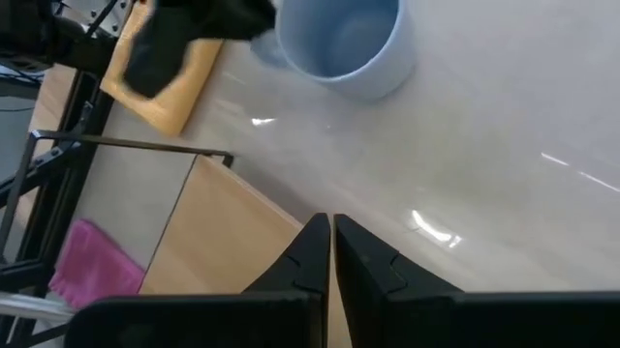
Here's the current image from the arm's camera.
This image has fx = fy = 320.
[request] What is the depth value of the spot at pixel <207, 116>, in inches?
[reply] ~14.5 inches
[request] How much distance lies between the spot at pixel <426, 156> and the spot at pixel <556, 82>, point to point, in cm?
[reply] ~10.3 centimetres
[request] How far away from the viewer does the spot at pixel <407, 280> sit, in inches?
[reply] ~2.4 inches
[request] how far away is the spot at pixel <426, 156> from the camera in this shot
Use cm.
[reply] ~26.5 centimetres
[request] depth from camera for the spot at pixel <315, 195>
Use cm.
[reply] ~30.9 centimetres
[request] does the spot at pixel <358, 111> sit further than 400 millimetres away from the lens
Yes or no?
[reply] no
